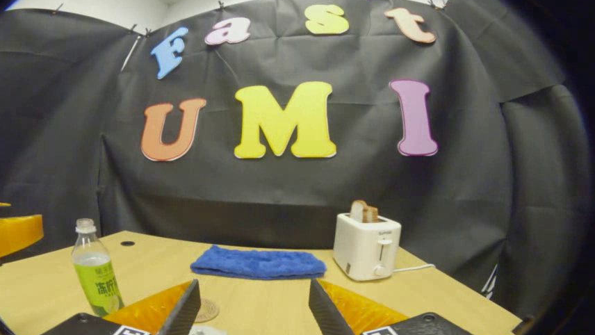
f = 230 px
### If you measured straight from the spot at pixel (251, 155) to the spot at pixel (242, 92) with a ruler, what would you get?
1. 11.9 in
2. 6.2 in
1

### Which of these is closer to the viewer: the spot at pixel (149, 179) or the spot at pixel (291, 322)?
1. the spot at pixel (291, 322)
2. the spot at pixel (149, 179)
1

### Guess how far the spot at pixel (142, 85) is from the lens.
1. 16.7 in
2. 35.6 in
2

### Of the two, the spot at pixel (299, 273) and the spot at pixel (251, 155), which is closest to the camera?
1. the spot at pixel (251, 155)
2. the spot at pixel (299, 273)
2

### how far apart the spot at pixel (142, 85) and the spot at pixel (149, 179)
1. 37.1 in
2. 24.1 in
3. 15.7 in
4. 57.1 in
2

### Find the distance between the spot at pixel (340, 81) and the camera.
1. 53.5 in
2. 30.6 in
2

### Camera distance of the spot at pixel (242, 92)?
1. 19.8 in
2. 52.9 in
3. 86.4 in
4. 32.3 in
4

